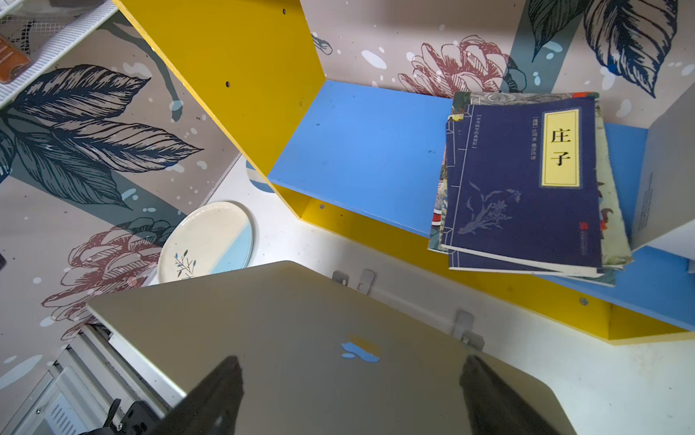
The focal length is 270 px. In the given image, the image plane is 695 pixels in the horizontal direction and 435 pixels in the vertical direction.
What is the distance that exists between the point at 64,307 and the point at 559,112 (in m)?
0.850

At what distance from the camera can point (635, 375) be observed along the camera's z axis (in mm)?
322

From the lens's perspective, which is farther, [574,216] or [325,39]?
[325,39]

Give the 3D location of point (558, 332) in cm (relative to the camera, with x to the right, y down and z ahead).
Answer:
(28.9, 14.6, 35.9)

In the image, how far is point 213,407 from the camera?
80mm

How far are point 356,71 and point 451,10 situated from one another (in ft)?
0.837

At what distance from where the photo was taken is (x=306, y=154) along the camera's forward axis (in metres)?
0.408

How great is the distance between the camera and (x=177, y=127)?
582mm

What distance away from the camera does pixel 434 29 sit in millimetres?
513

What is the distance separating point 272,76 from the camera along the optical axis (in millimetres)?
363

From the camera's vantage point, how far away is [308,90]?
17.21 inches

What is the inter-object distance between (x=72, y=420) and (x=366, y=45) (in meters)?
0.882

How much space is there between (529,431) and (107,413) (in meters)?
0.660

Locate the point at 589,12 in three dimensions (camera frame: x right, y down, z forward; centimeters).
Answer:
(36.3, -28.7, 39.4)

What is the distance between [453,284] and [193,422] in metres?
0.406

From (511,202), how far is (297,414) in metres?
0.262

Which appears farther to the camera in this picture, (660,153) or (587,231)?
(660,153)

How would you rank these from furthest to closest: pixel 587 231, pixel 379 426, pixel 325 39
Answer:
pixel 325 39 > pixel 587 231 > pixel 379 426

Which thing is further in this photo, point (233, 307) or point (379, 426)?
point (233, 307)

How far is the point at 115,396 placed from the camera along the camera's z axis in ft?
1.537

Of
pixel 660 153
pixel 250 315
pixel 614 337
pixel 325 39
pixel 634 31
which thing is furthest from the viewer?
pixel 325 39

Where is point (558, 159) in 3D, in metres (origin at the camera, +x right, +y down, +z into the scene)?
(0.220, -0.056, 0.273)

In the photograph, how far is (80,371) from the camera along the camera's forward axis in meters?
0.506
